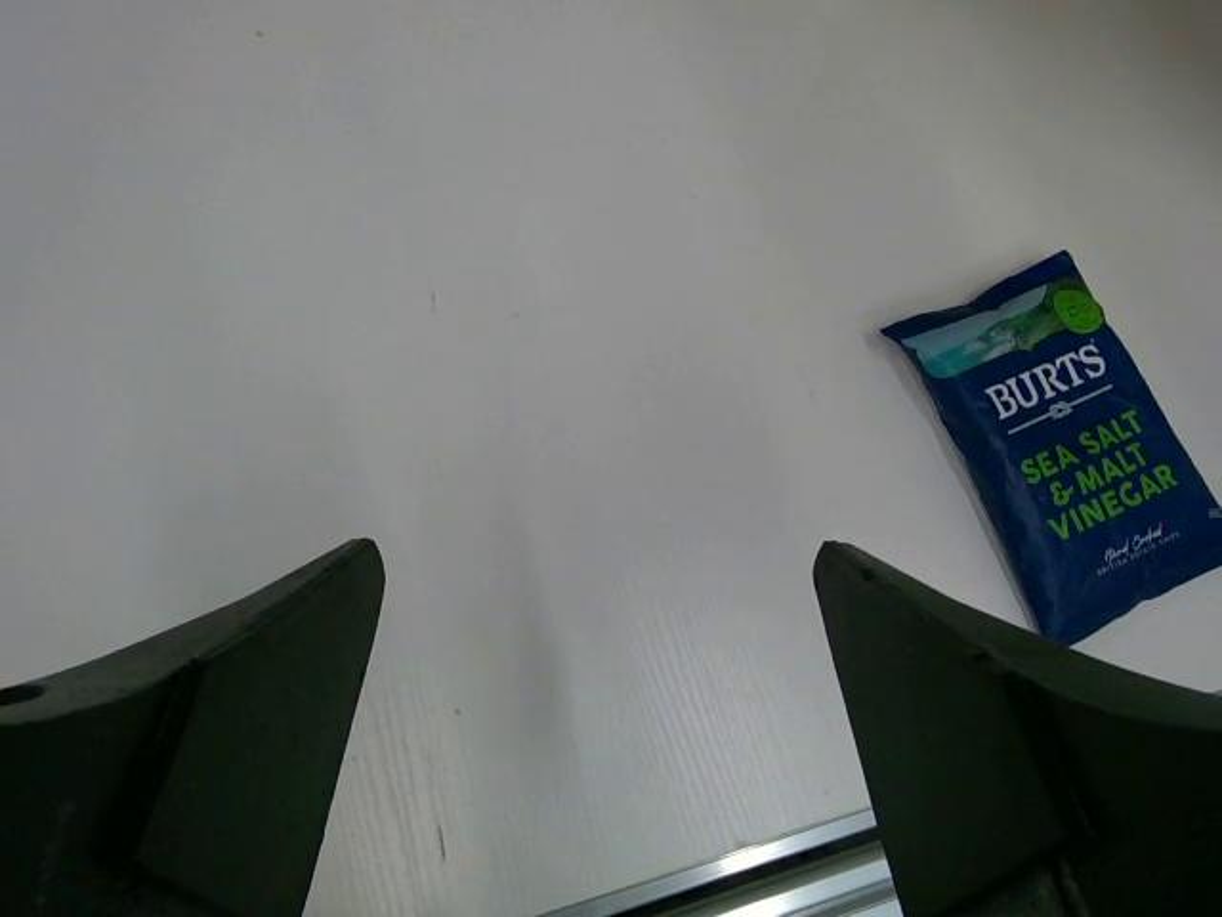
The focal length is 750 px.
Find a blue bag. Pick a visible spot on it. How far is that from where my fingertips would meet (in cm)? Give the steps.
Where the fingertips would meet: at (604, 562), depth ~ 14.9 cm
Blue bag: at (1104, 514), depth ~ 39.0 cm
Ahead = object depth - fingertip depth = 39.0 - 14.9 = 24.1 cm
Right of the fingertips ~ 26.1 cm
Down from the fingertips ~ 0.7 cm
Straight-line distance = sqrt(ahead**2 + right**2 + down**2) = sqrt(24.1**2 + 26.1**2 + 0.7**2) = 35.5 cm
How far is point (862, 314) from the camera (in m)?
0.437
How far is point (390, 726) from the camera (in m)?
0.354
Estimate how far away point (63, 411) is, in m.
0.379
